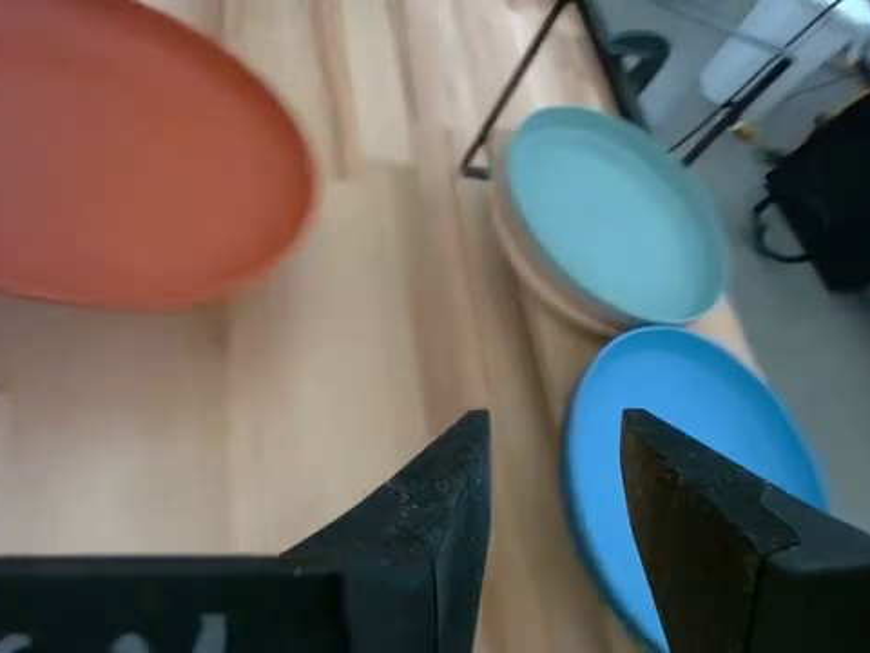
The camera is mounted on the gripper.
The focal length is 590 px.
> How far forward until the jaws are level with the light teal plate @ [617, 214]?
Roughly 37.2 centimeters
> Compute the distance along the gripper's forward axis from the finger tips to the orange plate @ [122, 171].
Roughly 20.1 centimeters
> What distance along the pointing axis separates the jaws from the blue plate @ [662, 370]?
Roughly 25.4 centimeters
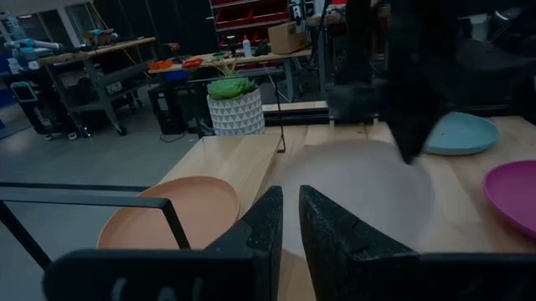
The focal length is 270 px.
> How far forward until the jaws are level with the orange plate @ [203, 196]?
Roughly 26.9 centimeters
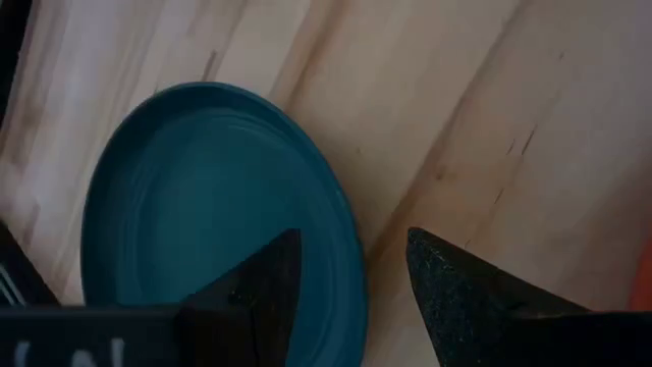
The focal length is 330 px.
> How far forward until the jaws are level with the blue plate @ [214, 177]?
Roughly 9.1 centimeters
